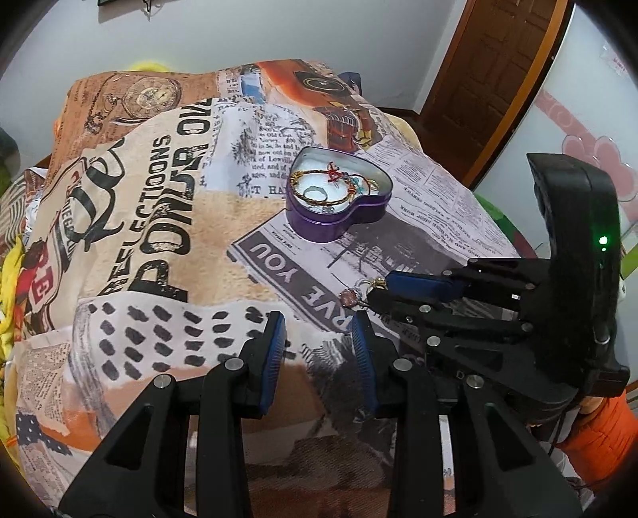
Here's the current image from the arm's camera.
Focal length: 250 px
Depth order question: does the point at (233, 257) come after the point at (208, 145) going away from the camera?
no

Estimate the camera's range to the point at (473, 76). (in centimetres) Number only.
116.0

Give me the range from the camera to the point at (470, 290). (in centimetres) Number only.
14.3

Compute the depth of the point at (394, 95) in camera coordinates. (in centimetres) Number only.
161.5

What is the depth value of the point at (404, 114)? (in centimetres) Number only.
182.2

